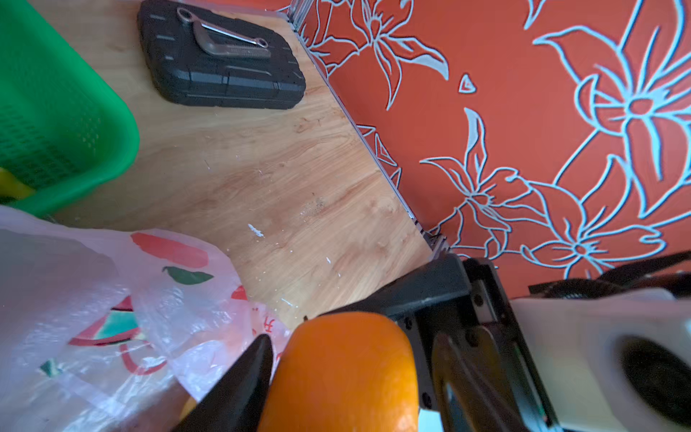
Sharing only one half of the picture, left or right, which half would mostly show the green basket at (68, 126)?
Left.
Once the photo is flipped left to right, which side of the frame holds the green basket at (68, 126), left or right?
Right.
